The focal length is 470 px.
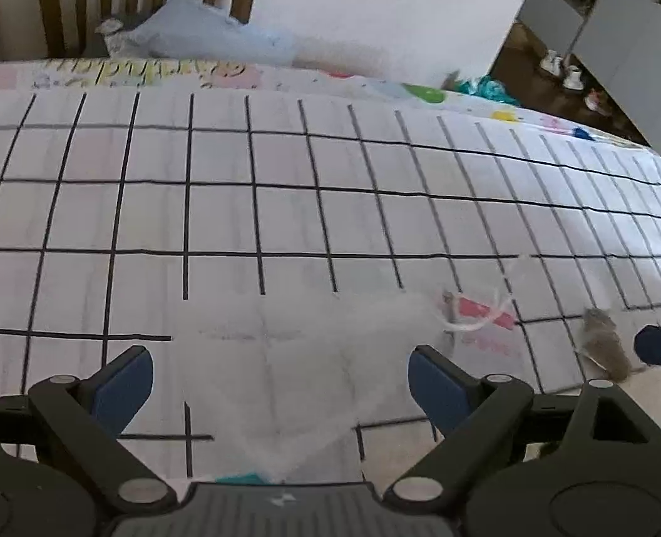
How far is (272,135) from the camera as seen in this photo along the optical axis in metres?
0.30

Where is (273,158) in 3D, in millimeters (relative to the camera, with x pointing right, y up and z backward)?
(-35, 68, -285)

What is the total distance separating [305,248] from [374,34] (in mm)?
974

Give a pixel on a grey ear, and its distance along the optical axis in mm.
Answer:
(606, 343), 270 mm

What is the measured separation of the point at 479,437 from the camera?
0.261 ft

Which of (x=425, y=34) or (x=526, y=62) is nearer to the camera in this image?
(x=425, y=34)

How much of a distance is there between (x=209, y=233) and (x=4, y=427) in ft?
0.58

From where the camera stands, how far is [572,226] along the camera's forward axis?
0.34m

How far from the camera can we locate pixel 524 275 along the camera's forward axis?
29.1 cm

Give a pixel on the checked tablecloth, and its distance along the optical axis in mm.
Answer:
(224, 199), 258 mm

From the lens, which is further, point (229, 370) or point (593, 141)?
point (593, 141)

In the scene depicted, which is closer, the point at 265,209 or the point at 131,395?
the point at 131,395

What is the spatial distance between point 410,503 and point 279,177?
24.0 cm

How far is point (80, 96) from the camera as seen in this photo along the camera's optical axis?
27.4cm

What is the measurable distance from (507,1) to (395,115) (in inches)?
38.78

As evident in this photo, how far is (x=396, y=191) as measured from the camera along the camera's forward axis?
0.30 metres

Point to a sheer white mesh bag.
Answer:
(286, 375)

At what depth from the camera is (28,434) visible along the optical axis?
0.255ft

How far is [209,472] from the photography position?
181 mm

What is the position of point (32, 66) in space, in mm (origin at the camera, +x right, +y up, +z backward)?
(-225, 154, -282)
